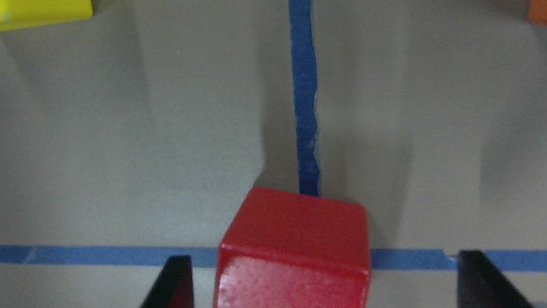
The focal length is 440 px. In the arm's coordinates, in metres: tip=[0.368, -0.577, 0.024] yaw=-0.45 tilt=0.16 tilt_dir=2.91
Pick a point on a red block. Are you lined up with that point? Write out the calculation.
Red block: pixel (295, 265)
Spot straight below the gripper: (322, 262)
Gap right in the image ~ -0.008 m
Gap up in the image ~ 0.010 m
Image right, in the arm's axes = (cos(yaw), sin(yaw)) = (cos(-0.45), sin(-0.45)) = (0.900, -0.435)
Image up, in the arm's axes = (-sin(yaw), cos(yaw)) = (0.435, 0.900)
Move = gap right * image right + gap up * image up = -0.008 * (0.900, -0.435) + 0.010 * (0.435, 0.900) = (-0.003, 0.012) m
New position = tip + move = (0.368, -0.577) + (-0.003, 0.012) = (0.365, -0.565) m
Distance to move = sqrt((-0.003)**2 + 0.012**2) = 0.012 m
Lined up (within 0.02 m)? 0.012 < 0.02, so yes
